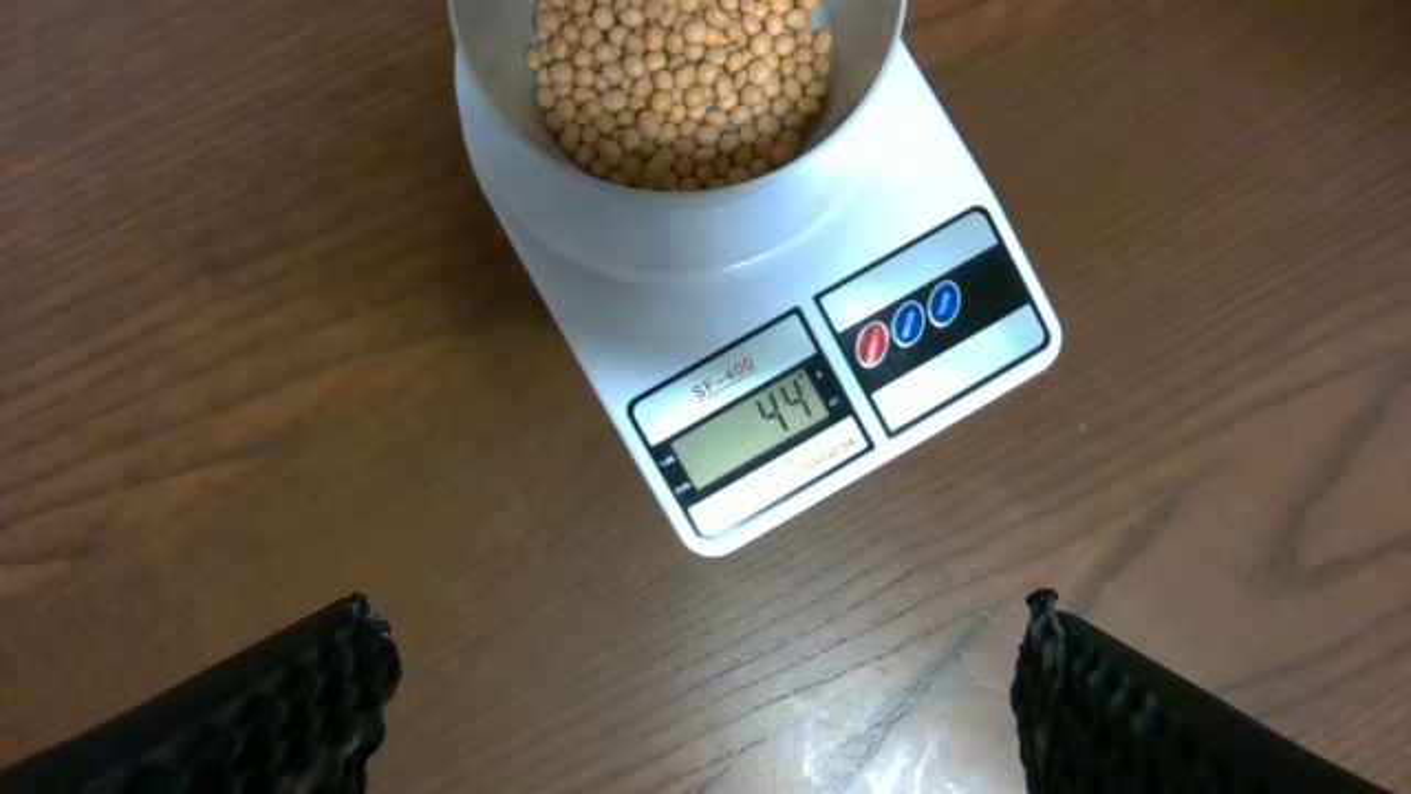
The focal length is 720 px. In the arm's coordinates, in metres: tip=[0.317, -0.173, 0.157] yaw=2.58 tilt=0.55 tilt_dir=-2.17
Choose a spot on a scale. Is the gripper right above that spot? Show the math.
Scale: at (805, 318)
Spot straight below the gripper: (698, 539)
Error right in the image ≈ 0.035 m
Error up in the image ≈ 0.074 m
Image right, in the arm's axes = (cos(yaw), sin(yaw)) = (cos(2.58), sin(2.58)) = (-0.846, 0.533)
Image up, in the arm's axes = (-sin(yaw), cos(yaw)) = (-0.533, -0.846)
Move = error right · image right + error up · image up = 0.035 · (-0.846, 0.533) + 0.074 · (-0.533, -0.846) = (-0.069, -0.044) m
New position = tip + move = (0.317, -0.173) + (-0.069, -0.044) = (0.248, -0.217) m
Length of the move = √((-0.069)² + (-0.044)²) = 0.082 m
Lined up (within 0.02 m)? 0.082 ≥ 0.02, so no
